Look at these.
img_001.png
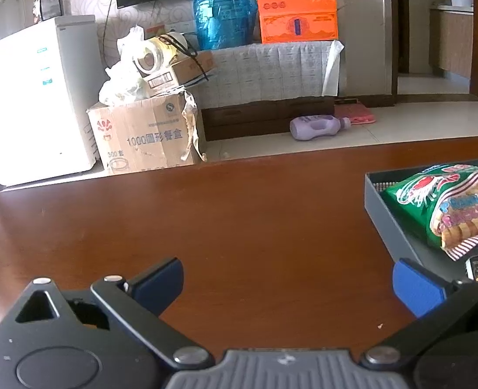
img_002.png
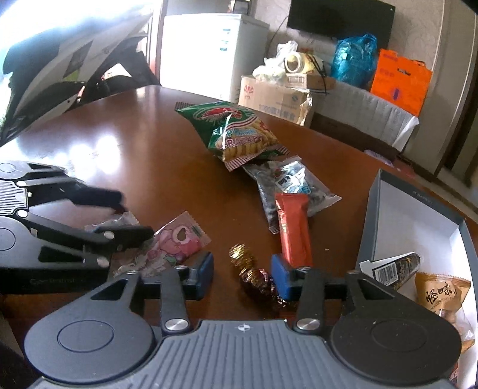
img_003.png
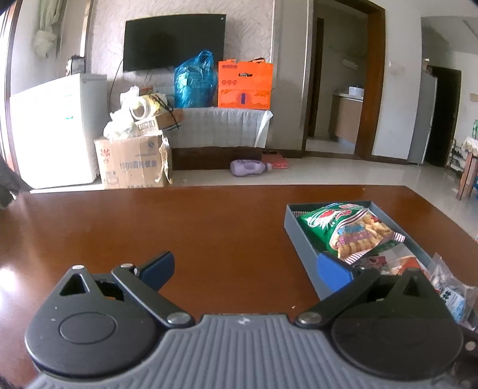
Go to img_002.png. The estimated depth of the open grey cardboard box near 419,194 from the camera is 0.25 m.
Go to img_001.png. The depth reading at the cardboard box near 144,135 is 1.42 m.
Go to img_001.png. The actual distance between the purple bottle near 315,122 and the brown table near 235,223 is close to 1.41 m.
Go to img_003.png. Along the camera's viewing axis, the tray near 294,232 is 0.32 m out.
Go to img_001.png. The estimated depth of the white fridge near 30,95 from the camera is 1.43 m.
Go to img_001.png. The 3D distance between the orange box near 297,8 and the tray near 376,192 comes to 1.51 m.
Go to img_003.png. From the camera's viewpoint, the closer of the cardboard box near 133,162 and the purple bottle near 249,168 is the cardboard box.
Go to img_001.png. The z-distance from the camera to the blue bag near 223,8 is 1.51 m.
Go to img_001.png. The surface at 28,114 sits 1.48 m from the camera.
